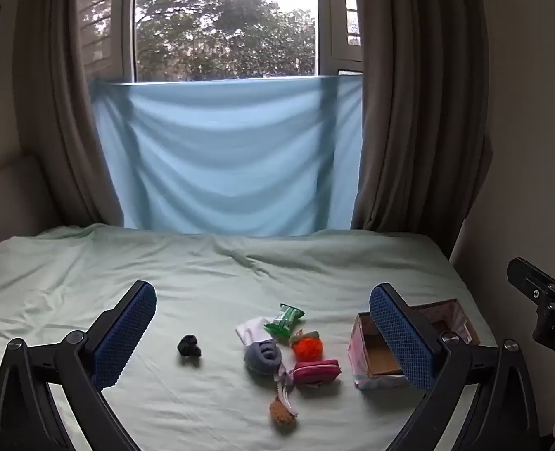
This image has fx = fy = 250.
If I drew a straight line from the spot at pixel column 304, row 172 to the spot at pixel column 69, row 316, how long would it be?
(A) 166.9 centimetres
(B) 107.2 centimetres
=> (B)
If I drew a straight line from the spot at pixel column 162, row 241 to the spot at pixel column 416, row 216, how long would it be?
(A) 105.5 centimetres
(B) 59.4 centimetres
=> (A)
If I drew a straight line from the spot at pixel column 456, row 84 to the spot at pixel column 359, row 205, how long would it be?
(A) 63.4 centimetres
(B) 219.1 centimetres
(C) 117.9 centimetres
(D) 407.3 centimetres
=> (A)
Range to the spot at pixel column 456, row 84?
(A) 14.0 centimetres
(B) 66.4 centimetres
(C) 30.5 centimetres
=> (B)
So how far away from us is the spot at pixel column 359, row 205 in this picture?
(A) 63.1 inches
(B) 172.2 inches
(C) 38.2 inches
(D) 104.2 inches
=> (C)
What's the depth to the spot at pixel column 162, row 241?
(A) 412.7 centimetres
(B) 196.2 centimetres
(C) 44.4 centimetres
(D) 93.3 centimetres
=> (D)
